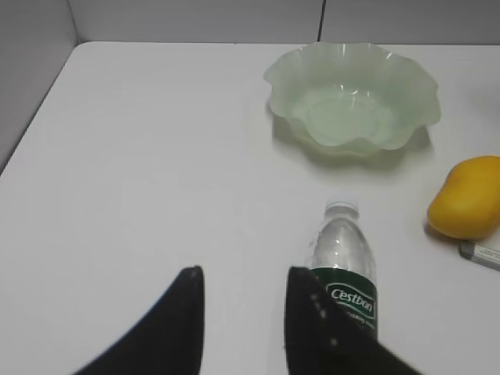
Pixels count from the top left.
Question: From the camera's view, which side of the bottle @ (346, 269) should you push, left or right, to slide it away from the mango?
Answer: Right.

Question: Which half of the photo would a careless crop have to discard to lose the bottle @ (346, 269), left or right?
Answer: Right.

Question: Starting a slow downward pan at the top of the picture, which would a viewer see before the other: the mango or the bottle @ (346, 269)?
Answer: The mango.

Question: If the image is read out row by row starting from the top, is the bottle @ (346, 269) reached before the mango?
Answer: No.

Question: Swinging the camera left or right would put the mango farther from the centre of view. Which is it?
Answer: Left.

